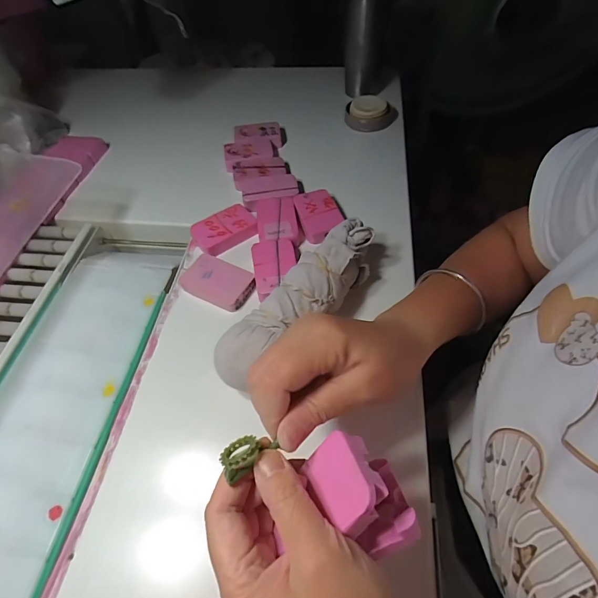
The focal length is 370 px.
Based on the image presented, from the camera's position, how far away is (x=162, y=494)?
0.70 meters

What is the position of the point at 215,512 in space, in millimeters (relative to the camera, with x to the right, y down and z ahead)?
(-43, 109, 189)

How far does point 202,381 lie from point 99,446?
1.608ft

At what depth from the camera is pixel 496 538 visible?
0.23 m

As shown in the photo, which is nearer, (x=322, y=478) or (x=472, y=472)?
(x=322, y=478)

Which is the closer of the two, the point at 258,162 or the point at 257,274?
the point at 257,274

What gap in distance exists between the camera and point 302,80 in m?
0.71

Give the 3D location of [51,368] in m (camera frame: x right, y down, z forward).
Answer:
(-0.228, 0.064, 0.339)

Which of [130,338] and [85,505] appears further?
[130,338]

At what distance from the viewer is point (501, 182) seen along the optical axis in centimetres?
123.7

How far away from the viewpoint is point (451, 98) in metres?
0.89

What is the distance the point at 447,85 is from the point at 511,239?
0.72m

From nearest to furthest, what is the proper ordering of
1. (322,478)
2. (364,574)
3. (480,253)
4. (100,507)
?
1. (364,574)
2. (322,478)
3. (480,253)
4. (100,507)

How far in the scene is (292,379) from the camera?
0.20m

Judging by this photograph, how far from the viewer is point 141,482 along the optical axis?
2.275 ft

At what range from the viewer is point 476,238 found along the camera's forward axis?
0.36 metres

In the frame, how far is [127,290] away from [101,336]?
2.19 inches

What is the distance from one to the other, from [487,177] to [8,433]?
1365 millimetres

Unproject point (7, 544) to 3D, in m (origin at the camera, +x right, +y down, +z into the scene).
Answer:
(-0.209, 0.176, 0.263)

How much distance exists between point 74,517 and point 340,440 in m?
0.22

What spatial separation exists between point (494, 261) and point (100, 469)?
384 mm

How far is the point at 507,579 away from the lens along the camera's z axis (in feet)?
0.73

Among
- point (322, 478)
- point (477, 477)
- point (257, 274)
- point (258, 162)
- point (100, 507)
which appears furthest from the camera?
point (100, 507)
